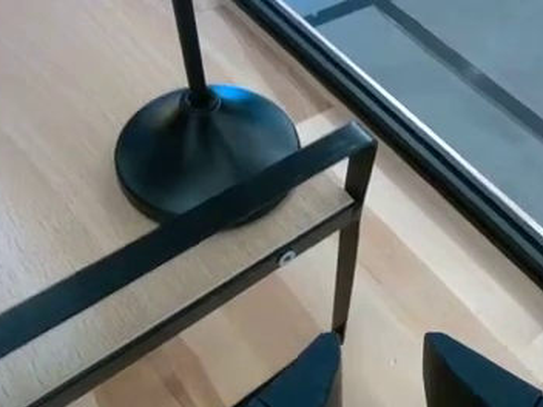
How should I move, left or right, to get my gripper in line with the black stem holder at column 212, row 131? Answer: left
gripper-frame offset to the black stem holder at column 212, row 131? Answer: left: 57 mm / up: 41 mm / forward: 86 mm
